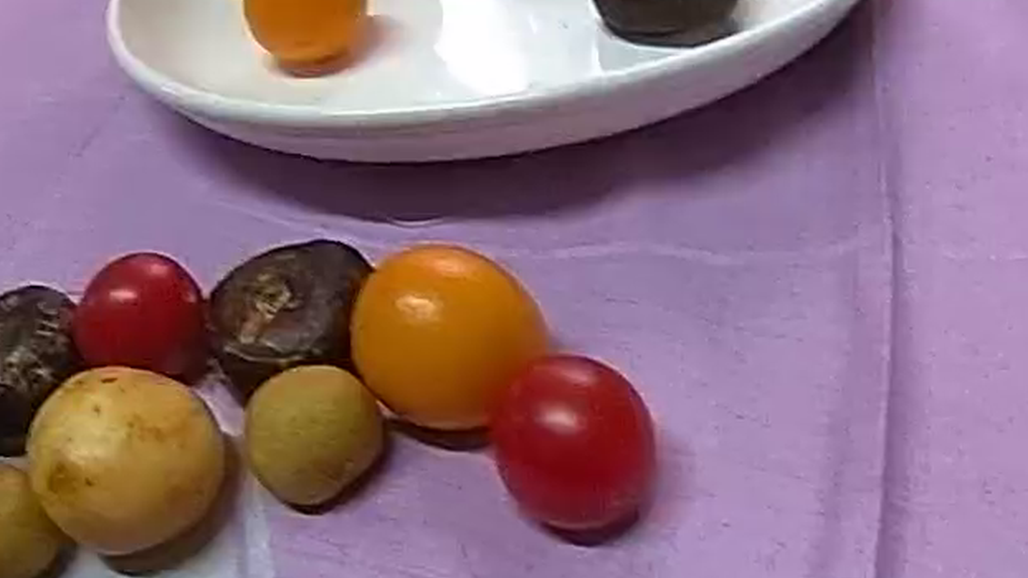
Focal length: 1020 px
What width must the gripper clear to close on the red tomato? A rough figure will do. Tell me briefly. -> That'd be about 28 mm.
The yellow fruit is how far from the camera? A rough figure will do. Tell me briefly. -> 172 mm, roughly.
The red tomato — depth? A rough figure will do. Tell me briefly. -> Around 171 mm.
